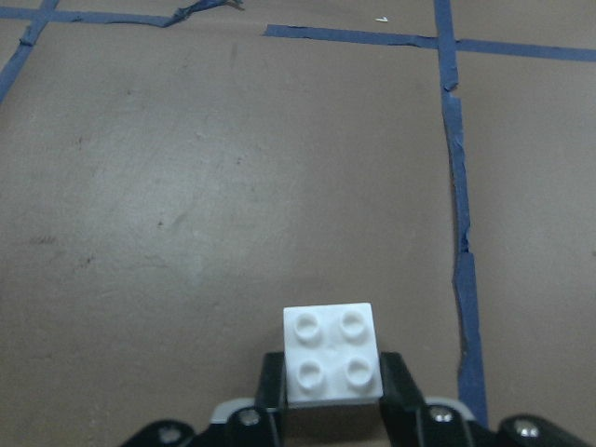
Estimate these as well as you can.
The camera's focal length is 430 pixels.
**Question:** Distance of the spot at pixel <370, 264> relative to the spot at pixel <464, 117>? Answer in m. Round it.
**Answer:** 0.10

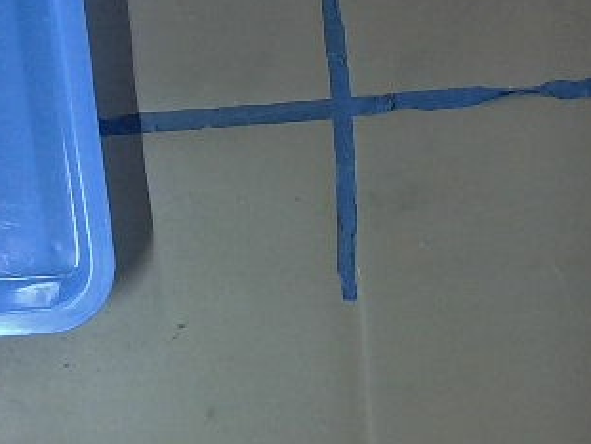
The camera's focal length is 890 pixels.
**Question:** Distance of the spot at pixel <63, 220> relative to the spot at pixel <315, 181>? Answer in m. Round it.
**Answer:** 0.13

